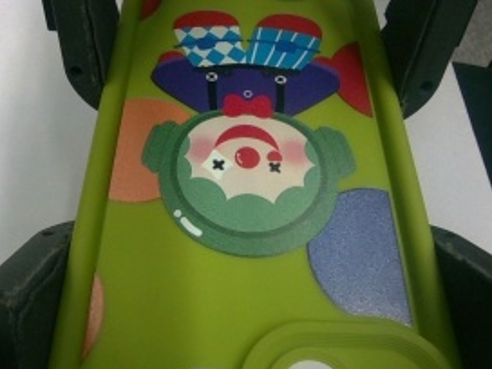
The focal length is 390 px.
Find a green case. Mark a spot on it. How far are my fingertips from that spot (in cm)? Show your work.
Where the fingertips would meet: pixel (239, 243), depth: about 11.4 cm
Green case: pixel (252, 321), depth: about 7.0 cm
Forward = object depth - fingertip depth = 7.0 - 11.4 = -4.4 cm
Right of the fingertips: about -0.1 cm
Down from the fingertips: about 1.1 cm
Straight-line distance = sqrt(forward^2 + right^2 + down^2) = sqrt((-4.4)^2 + (-0.1)^2 + 1.1^2) = 4.5 cm
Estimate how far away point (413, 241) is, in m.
0.075
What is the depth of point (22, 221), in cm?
16.8
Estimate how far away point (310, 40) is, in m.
0.098
